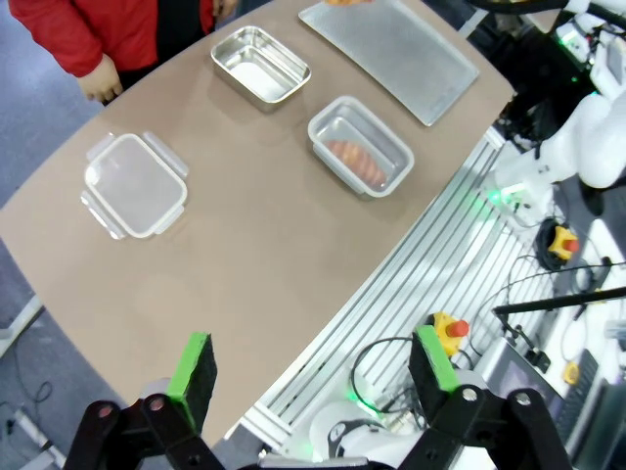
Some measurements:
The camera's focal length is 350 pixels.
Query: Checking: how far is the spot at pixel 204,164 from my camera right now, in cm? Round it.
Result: around 61 cm
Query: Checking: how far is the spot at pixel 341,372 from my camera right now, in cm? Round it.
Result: around 73 cm
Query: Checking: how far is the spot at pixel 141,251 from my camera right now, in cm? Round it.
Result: around 55 cm
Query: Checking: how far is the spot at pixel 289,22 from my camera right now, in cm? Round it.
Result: around 72 cm
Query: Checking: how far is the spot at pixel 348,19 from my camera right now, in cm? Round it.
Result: around 76 cm
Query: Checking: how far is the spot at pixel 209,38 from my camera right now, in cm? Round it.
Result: around 67 cm
